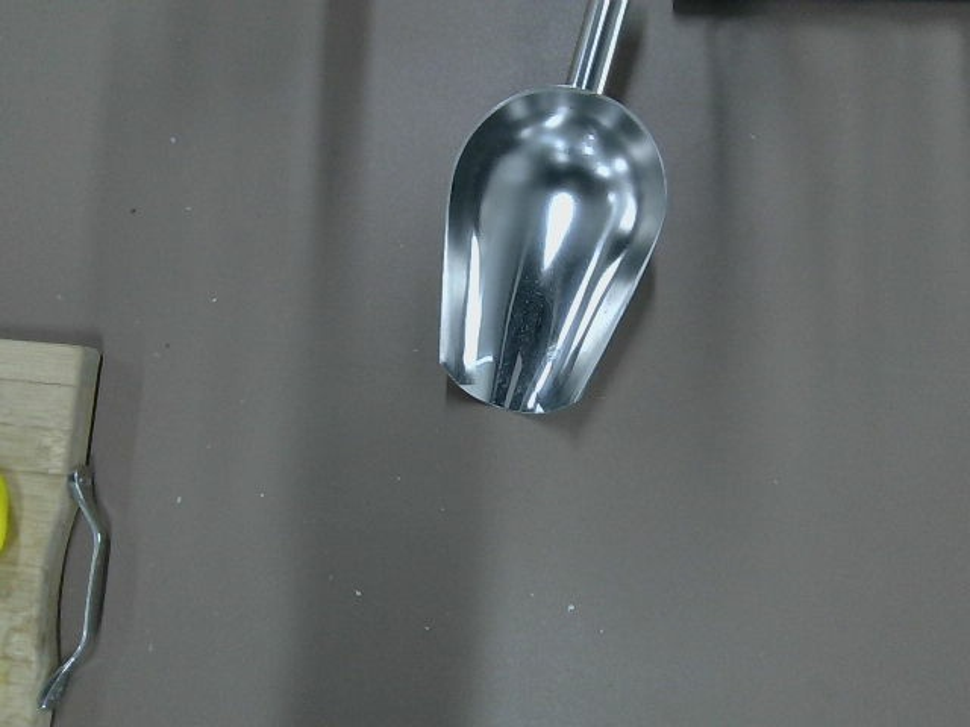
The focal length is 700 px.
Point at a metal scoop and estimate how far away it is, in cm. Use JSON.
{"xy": [549, 288], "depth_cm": 32.2}
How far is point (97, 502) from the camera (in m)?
0.357
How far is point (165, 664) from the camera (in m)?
0.346
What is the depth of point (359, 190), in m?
0.363
